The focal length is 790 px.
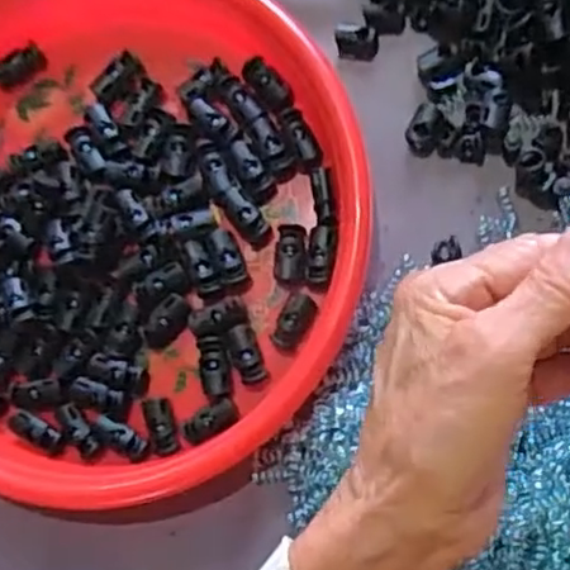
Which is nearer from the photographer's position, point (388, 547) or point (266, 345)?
point (388, 547)

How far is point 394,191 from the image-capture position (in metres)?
0.389

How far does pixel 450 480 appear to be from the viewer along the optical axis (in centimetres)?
21.4

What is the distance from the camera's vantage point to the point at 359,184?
365 mm

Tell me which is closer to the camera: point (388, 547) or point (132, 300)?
point (388, 547)

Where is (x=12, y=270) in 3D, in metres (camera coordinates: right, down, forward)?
(-0.129, -0.004, 0.416)

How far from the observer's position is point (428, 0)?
0.393m

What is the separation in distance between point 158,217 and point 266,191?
0.173 ft

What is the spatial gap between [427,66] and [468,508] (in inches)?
9.29

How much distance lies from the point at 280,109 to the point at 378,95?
0.156 ft

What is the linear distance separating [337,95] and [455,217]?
7.6 cm

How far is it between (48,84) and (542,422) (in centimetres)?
30.1

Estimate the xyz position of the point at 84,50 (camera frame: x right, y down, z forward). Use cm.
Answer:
(-9.7, -11.4, 44.4)

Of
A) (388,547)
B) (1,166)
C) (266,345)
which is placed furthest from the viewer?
(1,166)

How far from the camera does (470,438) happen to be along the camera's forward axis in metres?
0.212

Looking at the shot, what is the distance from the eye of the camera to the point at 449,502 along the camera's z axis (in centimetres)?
21.6

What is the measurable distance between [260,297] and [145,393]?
0.240 feet

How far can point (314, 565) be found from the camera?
0.742 ft

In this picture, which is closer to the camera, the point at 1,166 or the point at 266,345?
the point at 266,345

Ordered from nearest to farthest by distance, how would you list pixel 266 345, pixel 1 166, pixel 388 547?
1. pixel 388 547
2. pixel 266 345
3. pixel 1 166

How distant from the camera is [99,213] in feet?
1.340

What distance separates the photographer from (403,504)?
0.216m

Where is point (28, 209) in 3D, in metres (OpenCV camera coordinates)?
(-0.121, -0.033, 0.421)
